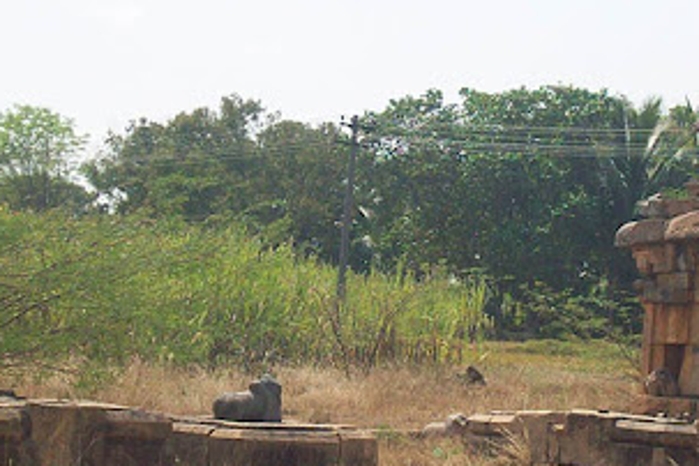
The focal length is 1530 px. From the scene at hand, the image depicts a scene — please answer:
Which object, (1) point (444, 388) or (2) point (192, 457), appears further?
(1) point (444, 388)

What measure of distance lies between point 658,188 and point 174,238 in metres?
18.7

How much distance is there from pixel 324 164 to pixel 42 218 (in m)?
30.3

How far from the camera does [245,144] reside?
46917mm

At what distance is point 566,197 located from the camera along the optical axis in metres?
38.0

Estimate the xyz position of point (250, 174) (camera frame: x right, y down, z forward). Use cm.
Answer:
(-294, -175, 4562)

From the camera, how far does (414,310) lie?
23.7 metres

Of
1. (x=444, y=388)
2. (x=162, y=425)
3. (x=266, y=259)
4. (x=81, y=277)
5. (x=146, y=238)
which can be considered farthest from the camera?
(x=266, y=259)

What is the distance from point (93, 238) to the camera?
14059 millimetres

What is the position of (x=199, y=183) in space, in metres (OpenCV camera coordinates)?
(-4.15, -1.38, 42.72)

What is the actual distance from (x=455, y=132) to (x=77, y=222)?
2842cm

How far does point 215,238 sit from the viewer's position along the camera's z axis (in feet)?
77.0

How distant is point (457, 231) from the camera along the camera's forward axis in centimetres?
4024

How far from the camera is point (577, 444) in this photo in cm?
1332

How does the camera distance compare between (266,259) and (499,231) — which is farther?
(499,231)

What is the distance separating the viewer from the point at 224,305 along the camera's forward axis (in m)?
22.8

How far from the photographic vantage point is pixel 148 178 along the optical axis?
46.3 m

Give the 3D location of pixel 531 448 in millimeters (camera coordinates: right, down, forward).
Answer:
(1650, 1955, 13746)

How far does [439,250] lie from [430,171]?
255cm

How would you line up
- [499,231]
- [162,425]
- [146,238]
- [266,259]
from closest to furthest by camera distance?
[162,425] < [146,238] < [266,259] < [499,231]

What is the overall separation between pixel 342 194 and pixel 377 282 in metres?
19.5

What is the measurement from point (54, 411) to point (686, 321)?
21.8 ft

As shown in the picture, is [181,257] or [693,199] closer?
[693,199]
